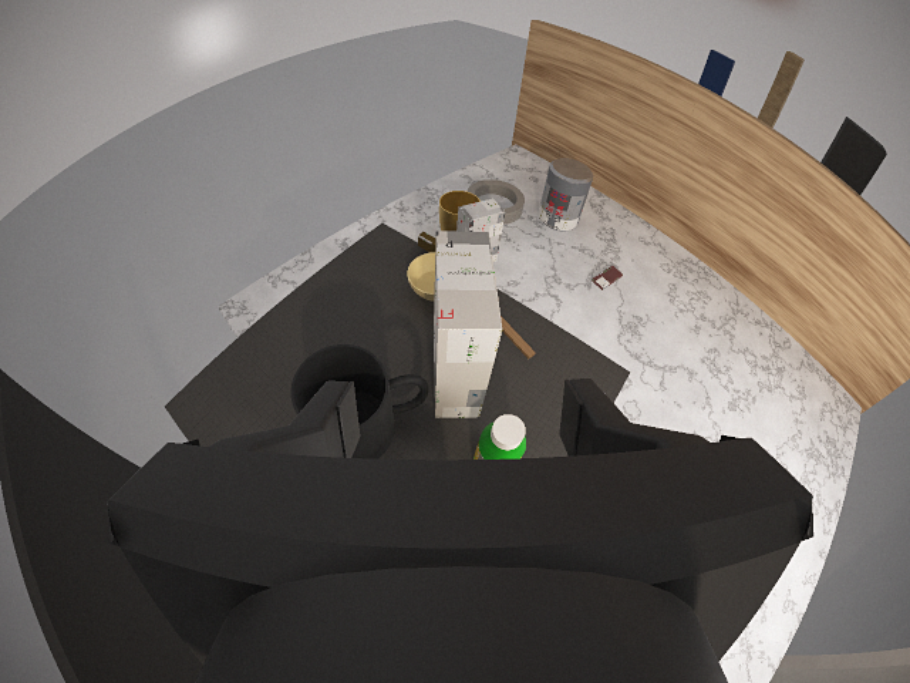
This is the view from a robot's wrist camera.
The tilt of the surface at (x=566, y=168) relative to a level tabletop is 1°.
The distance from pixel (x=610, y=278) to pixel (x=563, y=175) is 18 centimeters.
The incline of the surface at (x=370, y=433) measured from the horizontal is 90°.
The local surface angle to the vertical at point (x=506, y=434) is 89°.
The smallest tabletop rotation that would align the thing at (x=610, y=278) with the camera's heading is 48°.
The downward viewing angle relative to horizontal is 56°.
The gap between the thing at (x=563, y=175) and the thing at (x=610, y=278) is 10 centimeters.
